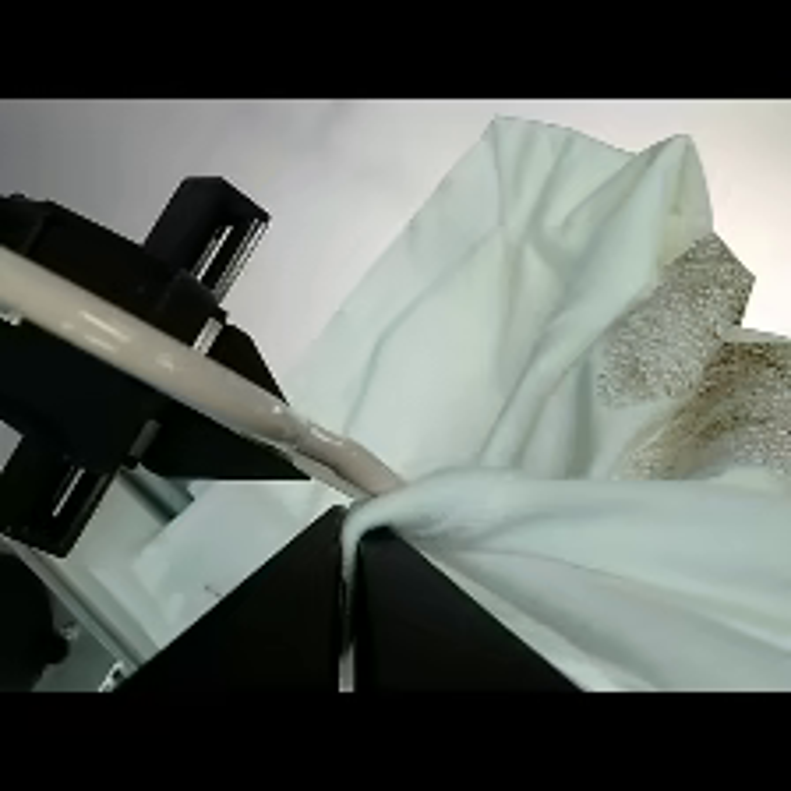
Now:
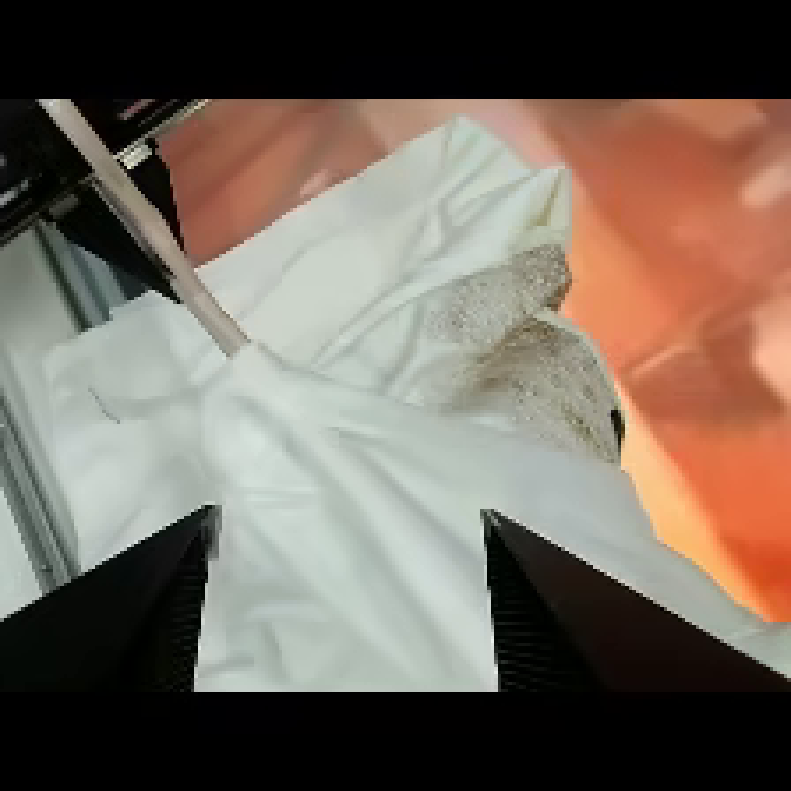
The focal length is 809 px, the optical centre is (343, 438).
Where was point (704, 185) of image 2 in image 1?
out of view
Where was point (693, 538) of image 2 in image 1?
out of view
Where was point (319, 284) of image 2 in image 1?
[420, 367]
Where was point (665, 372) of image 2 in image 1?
out of view
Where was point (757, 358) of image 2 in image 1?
out of view
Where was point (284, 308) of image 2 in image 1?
[389, 410]
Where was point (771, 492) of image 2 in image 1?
out of view
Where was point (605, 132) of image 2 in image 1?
out of view
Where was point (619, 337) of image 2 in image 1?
out of view
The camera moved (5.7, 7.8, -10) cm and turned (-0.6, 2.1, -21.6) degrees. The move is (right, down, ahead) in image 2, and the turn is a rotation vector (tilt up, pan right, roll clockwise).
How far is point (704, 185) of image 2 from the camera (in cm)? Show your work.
In image 1: out of view, so can't triangulate
Estimated depth: about 48.2 cm
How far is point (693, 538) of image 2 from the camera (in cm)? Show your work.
In image 1: out of view, so can't triangulate
Estimated depth: about 44.2 cm
